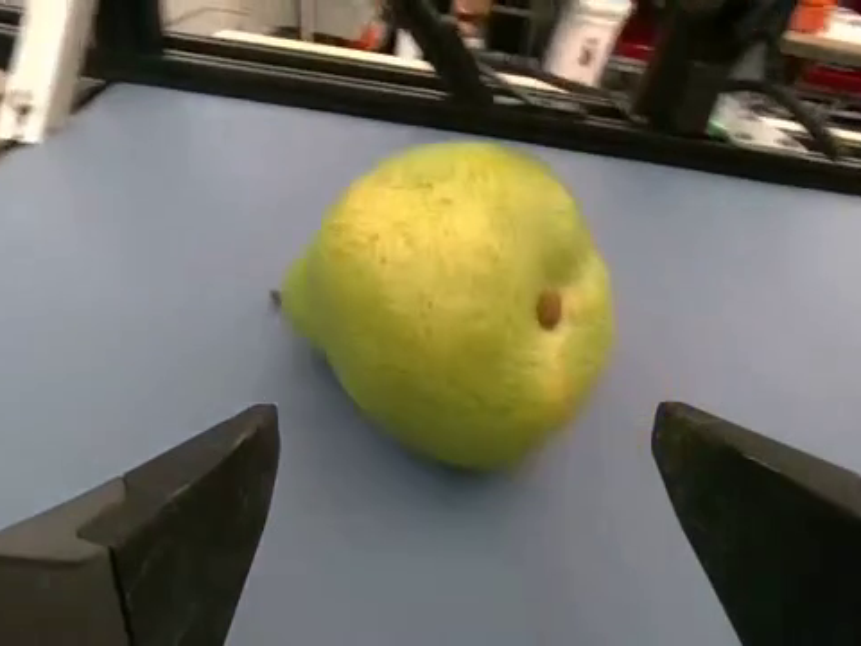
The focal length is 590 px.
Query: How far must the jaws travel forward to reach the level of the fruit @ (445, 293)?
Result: Roughly 28 mm
